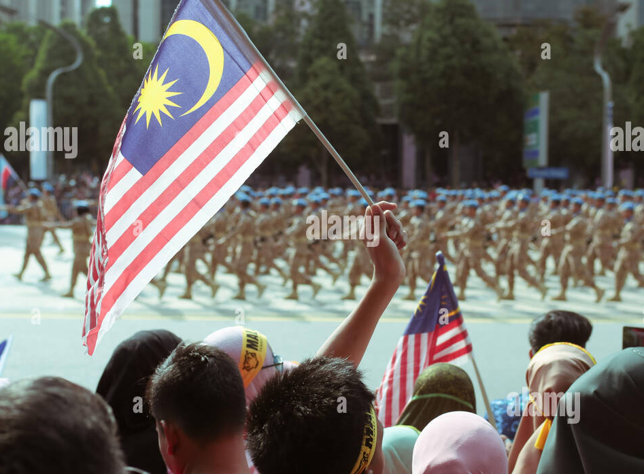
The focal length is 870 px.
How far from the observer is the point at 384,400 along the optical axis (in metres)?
4.61

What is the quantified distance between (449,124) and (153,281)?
81.1 ft

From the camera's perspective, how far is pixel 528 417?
3.41 meters

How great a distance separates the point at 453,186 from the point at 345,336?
37.2 m

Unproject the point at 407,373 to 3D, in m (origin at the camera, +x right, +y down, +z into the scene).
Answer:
(0.47, 0.75, 4.80)

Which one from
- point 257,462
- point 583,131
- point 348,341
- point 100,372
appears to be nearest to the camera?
point 257,462

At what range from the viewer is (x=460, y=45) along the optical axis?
1483 inches

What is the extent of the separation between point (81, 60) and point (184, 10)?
3579cm

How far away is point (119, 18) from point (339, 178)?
15.7 meters

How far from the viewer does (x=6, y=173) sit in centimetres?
2229

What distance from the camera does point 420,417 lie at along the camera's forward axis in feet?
11.0

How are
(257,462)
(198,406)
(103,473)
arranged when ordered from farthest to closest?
(198,406)
(257,462)
(103,473)

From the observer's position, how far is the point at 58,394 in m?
1.36

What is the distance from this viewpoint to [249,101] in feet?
12.0

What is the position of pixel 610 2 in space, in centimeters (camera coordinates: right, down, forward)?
(1874, -1524, 5672)

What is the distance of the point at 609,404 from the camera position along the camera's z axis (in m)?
2.31

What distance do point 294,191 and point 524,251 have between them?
34.7ft

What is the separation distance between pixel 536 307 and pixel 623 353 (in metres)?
12.5

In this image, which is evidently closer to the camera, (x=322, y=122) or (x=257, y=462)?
(x=257, y=462)

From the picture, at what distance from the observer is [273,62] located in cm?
4423

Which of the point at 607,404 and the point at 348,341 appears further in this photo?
the point at 348,341

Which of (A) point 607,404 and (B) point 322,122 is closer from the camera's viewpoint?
(A) point 607,404

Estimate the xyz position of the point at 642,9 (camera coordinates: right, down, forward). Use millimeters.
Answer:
(20979, -14840, 56968)
